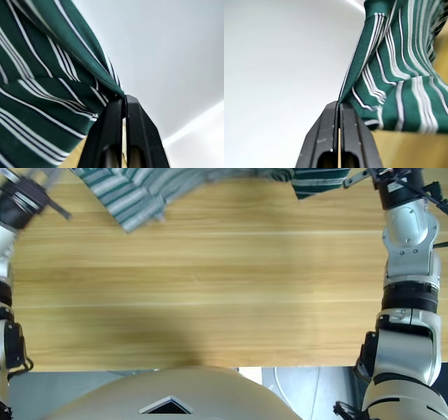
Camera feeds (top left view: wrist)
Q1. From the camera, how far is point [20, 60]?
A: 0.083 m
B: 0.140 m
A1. B

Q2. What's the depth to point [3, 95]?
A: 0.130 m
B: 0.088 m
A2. A

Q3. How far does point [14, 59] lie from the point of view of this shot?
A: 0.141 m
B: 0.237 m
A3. A

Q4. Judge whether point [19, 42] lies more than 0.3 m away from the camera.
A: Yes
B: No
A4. B

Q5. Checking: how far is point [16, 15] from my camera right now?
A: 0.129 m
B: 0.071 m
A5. A

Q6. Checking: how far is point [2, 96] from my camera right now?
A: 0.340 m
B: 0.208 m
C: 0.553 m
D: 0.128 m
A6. D

